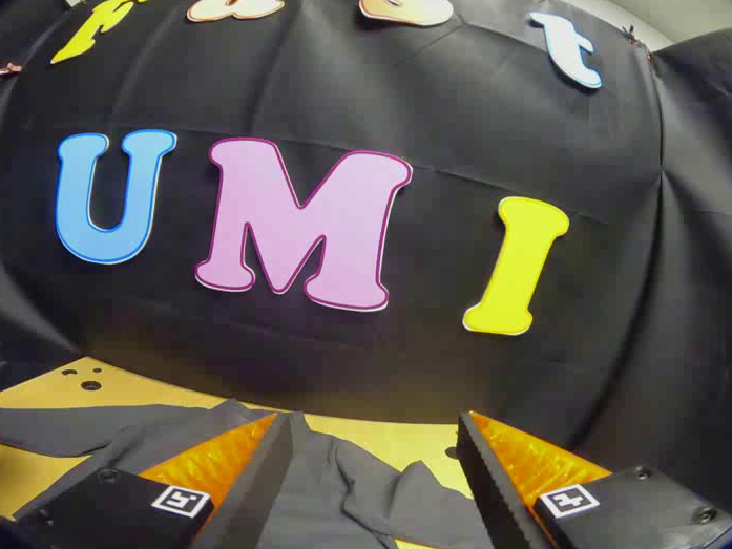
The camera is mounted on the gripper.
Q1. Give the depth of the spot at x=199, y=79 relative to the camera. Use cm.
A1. Depth: 50.0 centimeters.

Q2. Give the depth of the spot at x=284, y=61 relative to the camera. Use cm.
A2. Depth: 51.0 centimeters.

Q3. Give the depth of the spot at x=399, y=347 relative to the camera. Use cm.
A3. Depth: 65.5 centimeters.

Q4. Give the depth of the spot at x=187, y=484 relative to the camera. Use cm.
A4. Depth: 7.5 centimeters.

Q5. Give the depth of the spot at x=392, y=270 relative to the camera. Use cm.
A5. Depth: 60.5 centimeters.

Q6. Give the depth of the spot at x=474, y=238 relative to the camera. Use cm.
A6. Depth: 60.4 centimeters.

